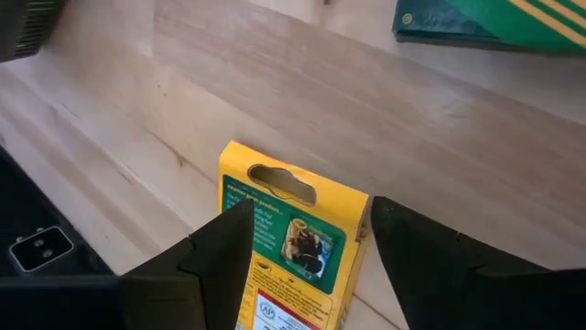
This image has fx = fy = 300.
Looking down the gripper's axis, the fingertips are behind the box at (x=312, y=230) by 0.5 centimetres.
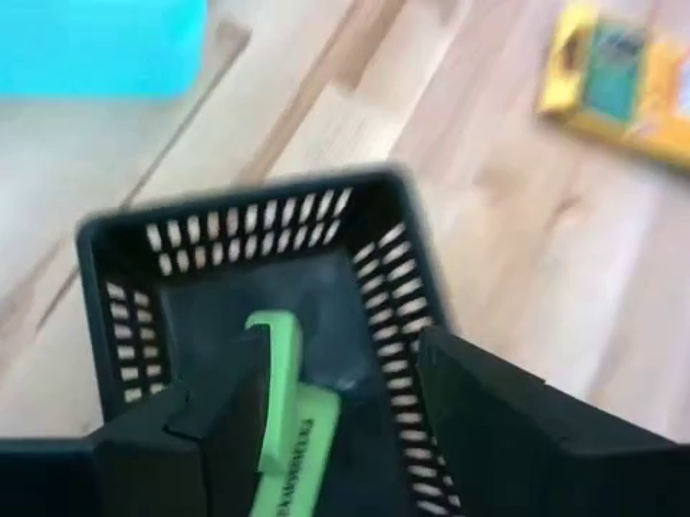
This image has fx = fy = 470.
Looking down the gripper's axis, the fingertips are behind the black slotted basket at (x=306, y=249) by 9.5 centimetres.
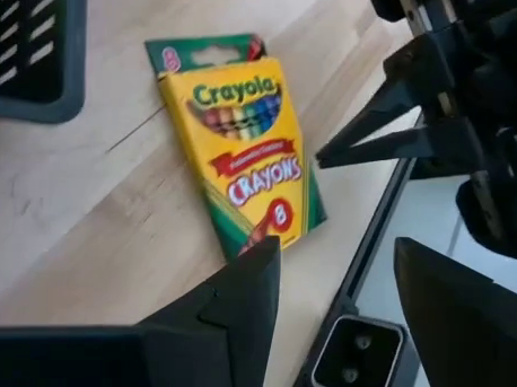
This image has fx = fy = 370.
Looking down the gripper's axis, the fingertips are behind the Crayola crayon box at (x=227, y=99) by 8.2 centimetres.
